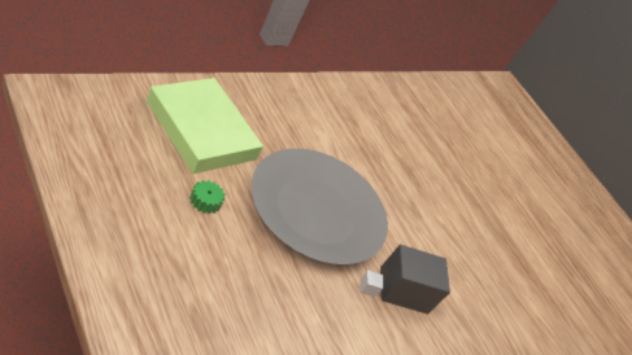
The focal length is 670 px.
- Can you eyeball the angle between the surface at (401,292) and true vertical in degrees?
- 0°
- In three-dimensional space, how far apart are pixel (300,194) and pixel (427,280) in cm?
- 21.6 cm
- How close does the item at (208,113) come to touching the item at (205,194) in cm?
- 2.5 cm
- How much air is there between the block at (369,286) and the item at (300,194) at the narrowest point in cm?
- 1.5 cm
